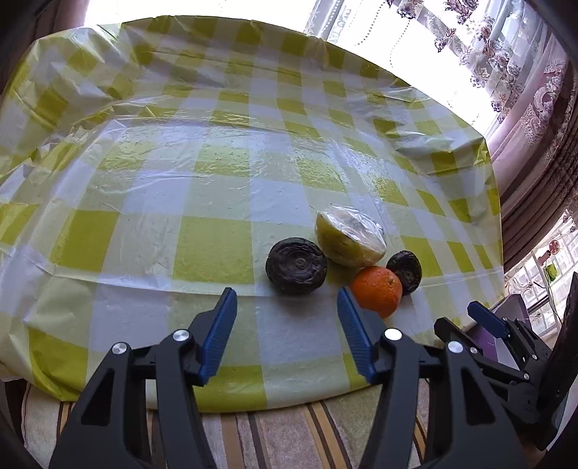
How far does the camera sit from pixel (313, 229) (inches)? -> 7.8 inches
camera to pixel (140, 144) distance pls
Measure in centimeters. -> 19.9 centimeters
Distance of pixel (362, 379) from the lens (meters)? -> 0.128 meters
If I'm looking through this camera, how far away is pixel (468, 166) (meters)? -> 0.349 meters
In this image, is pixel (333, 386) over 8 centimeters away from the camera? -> Yep
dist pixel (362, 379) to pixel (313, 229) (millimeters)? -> 131 millimeters
